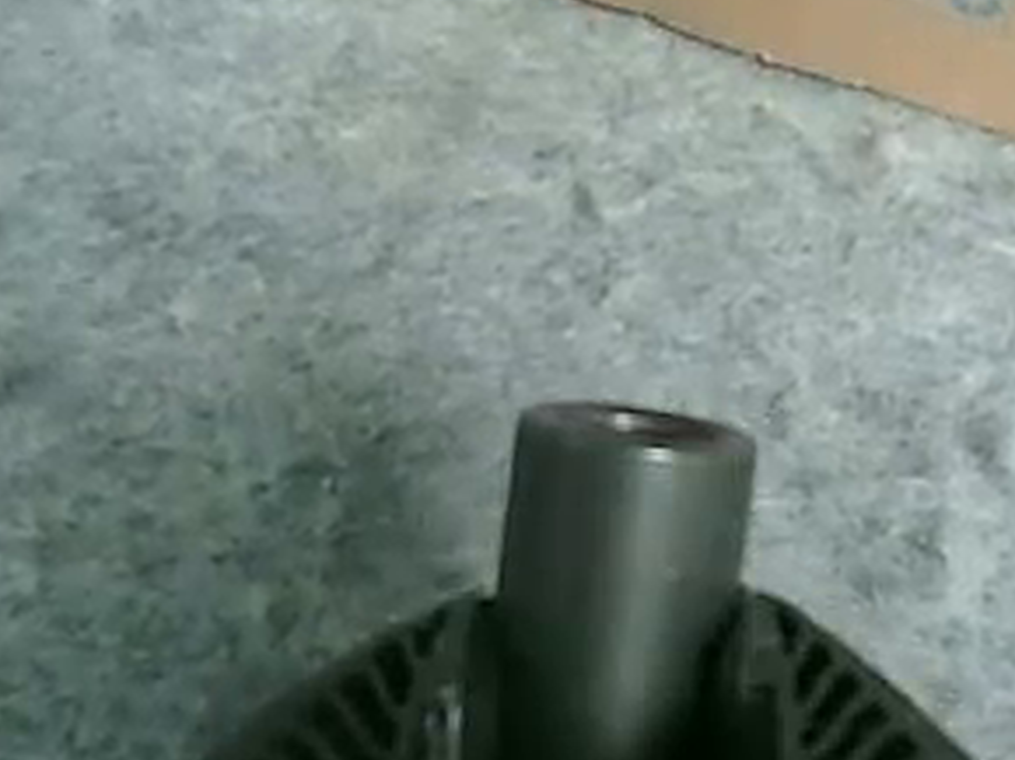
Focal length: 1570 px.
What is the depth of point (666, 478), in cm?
12.0
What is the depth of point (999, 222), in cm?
24.0
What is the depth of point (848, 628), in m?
0.20
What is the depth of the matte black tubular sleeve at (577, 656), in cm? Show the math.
Physical size ≈ 1.8 cm
Edges: (476, 641), (704, 676)
Size in pixels = √((704 − 476)² + (676 − 641)²) = 231 px
Distance = focal length × physical size / size in pixels = 1570 × 1.8 / 231 = 12.2 cm
